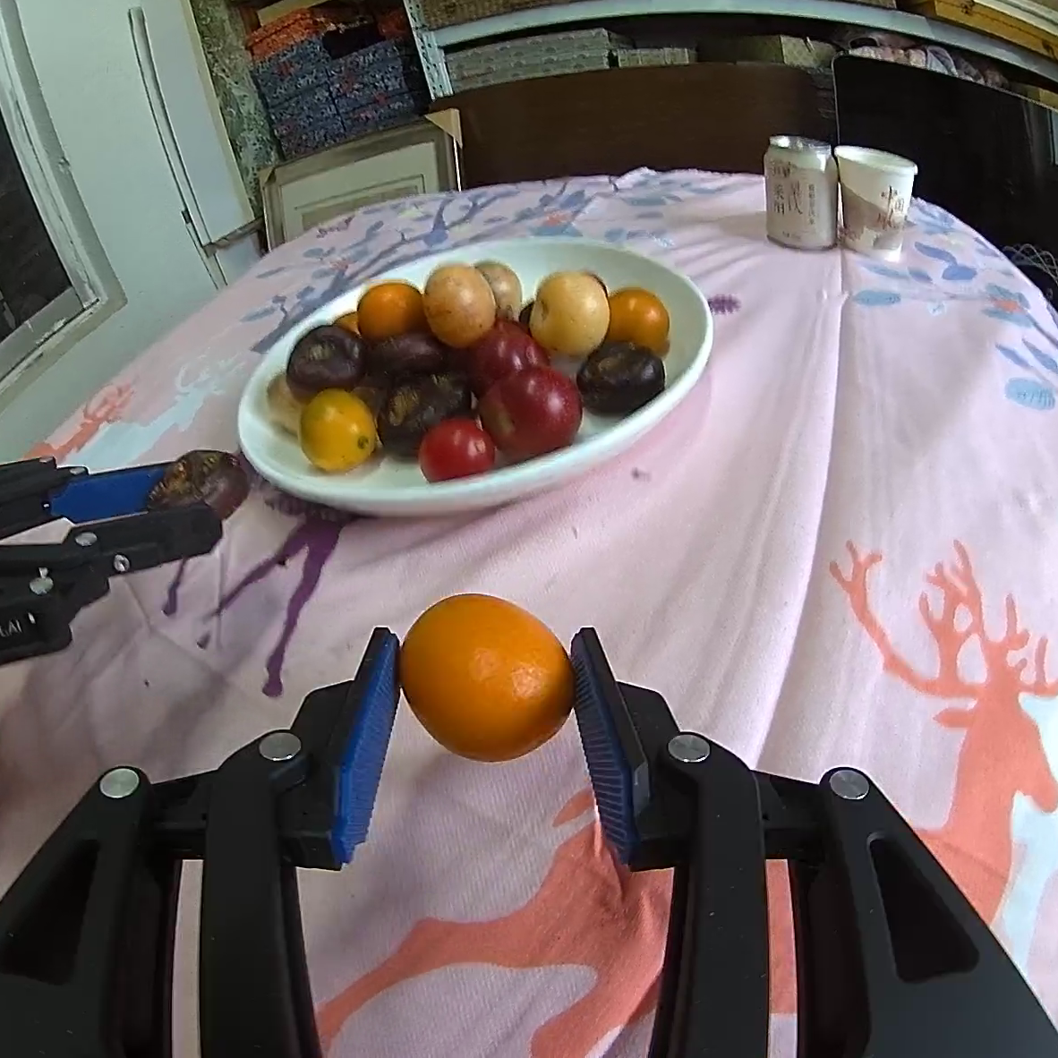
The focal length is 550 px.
**To line the small orange @ [485, 676] up vertically with the paper cup in the picture, must the small orange @ [485, 676] slide to the left?**
no

**Does the small orange @ [485, 676] miss out on being the more distant of it and the paper cup from the lens?**
yes

**If this photo is mirrored horizontally, which side of the paper cup will the small orange @ [485, 676] be on, right or left?**
right

**In a top-to-bottom list of what's in the photo, would the small orange @ [485, 676] be placed after the paper cup?**
yes

